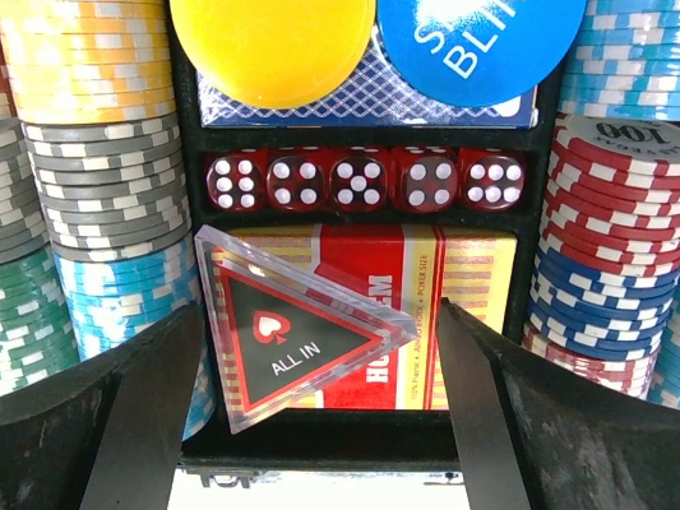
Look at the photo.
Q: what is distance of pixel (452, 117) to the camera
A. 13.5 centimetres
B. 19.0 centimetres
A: A. 13.5 centimetres
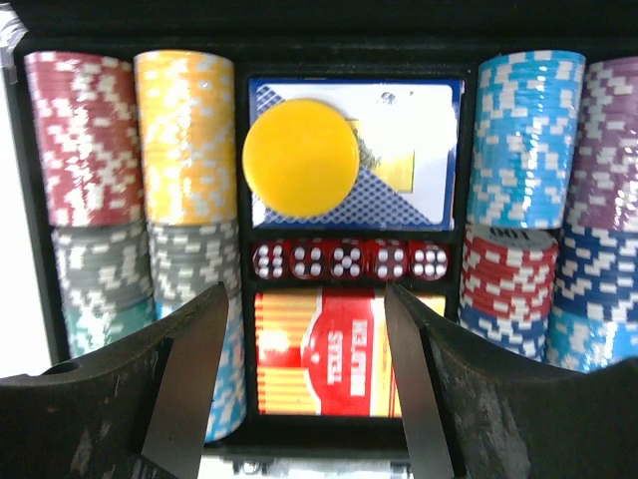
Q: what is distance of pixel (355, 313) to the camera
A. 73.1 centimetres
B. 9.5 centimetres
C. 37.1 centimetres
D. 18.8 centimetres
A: D. 18.8 centimetres
